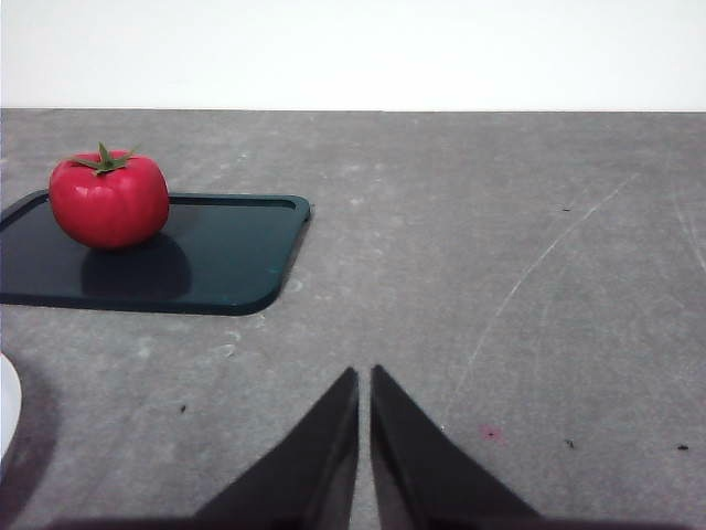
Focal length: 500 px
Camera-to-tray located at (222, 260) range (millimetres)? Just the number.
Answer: 373
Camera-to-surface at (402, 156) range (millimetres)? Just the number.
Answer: 546
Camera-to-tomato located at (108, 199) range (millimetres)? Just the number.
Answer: 353
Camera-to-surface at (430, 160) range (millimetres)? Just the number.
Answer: 536
